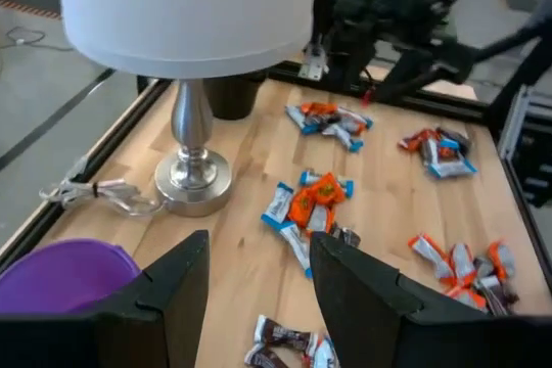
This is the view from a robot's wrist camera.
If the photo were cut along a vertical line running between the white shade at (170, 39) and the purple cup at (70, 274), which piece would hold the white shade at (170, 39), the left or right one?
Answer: Right
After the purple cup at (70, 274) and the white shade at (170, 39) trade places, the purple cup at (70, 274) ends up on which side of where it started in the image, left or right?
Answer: Right
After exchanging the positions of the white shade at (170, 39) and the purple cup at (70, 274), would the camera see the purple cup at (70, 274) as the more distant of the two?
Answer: No
